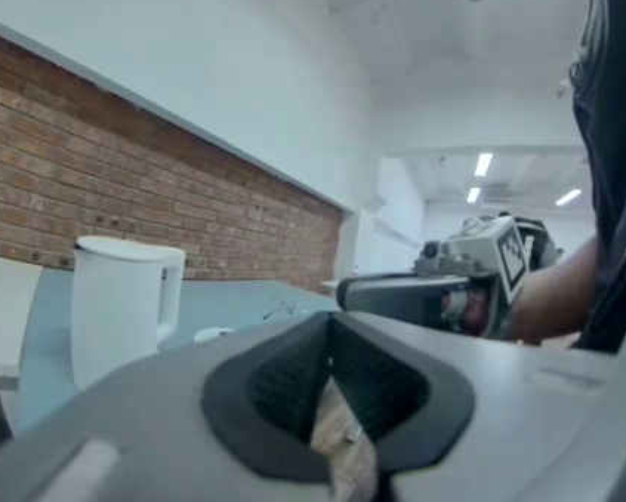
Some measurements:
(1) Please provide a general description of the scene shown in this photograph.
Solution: The photograph shows an indoor room with white upper walls, a brick section on the left and bright ceiling lights in the background. A white kettle stands on a pale blue-grey surface, and dark gripper jaws occupy the foreground. On the right, a person's arm is visible beside a second device bearing a black-and-white square marker.
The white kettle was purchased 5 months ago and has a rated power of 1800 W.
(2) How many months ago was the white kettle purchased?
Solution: The white kettle was purchased 5 months ago.
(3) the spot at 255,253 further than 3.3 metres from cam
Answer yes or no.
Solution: no
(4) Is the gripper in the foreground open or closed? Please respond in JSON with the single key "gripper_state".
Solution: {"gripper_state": "closed"}
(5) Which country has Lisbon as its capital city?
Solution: Lisbon is the capital city of Portugal.
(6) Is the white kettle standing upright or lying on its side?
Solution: Standing upright
